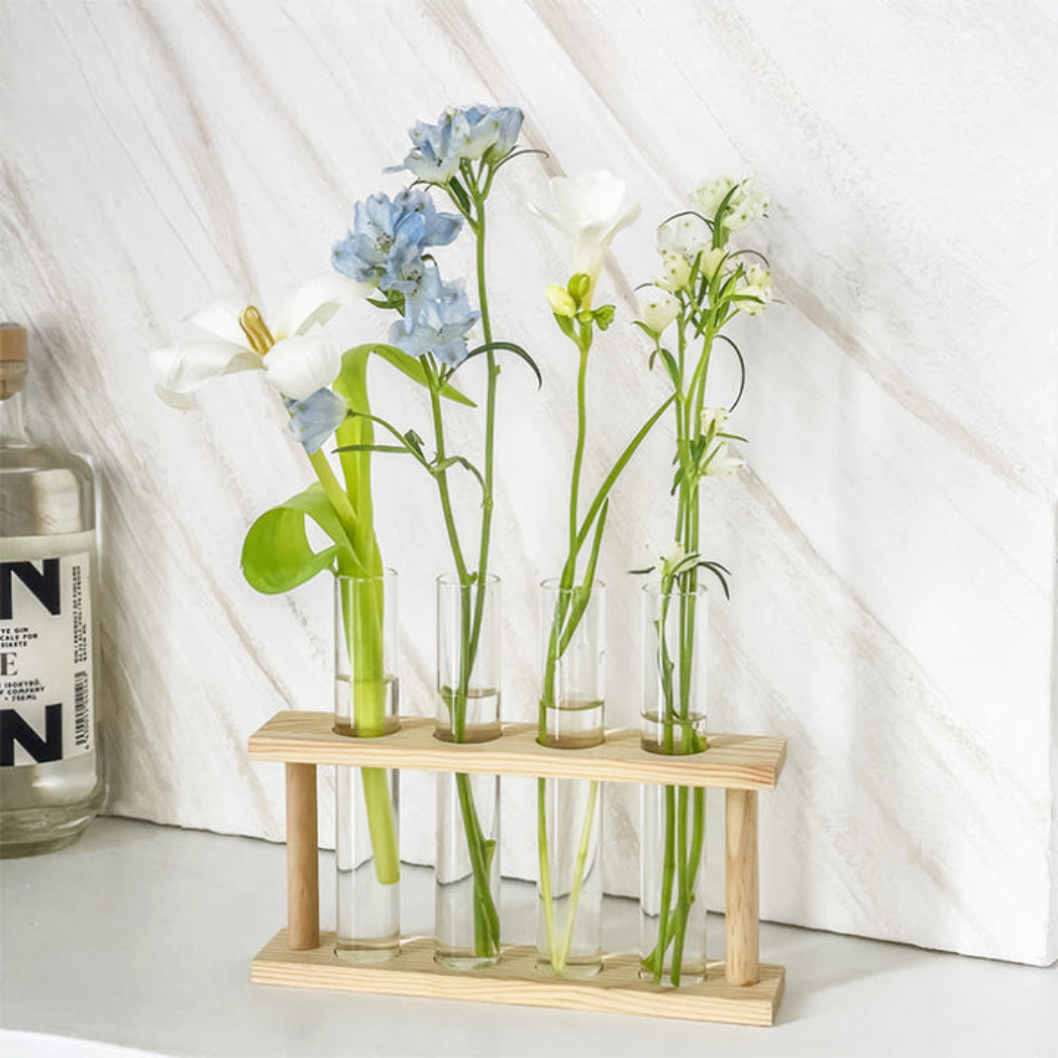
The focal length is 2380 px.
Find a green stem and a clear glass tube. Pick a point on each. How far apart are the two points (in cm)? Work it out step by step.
Green stem: pixel (578, 445), depth ≈ 91.1 cm
Clear glass tube: pixel (672, 804), depth ≈ 90.2 cm
Gap across the image ≈ 14.1 cm
Depth gap = 91.1 − 90.2 = 0.9 cm
Straight-line distance = √(gap across the image² + depth gap²) = √(14.1² + 0.9²) = 14.1 cm
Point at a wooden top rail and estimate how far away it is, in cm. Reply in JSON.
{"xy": [523, 754], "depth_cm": 89.4}
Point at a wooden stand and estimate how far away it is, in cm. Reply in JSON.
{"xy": [519, 967], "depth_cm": 92.1}
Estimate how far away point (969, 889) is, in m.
0.934
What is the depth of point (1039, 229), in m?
0.892
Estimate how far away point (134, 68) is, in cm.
105.6
